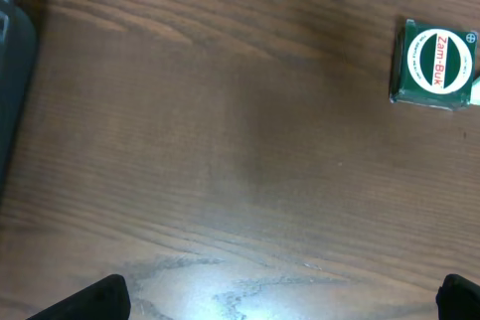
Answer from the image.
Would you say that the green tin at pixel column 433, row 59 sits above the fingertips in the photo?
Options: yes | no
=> yes
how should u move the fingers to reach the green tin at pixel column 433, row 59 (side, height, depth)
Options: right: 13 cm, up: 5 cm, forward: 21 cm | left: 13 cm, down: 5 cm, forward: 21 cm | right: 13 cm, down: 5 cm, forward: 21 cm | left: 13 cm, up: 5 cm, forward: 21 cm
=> right: 13 cm, up: 5 cm, forward: 21 cm
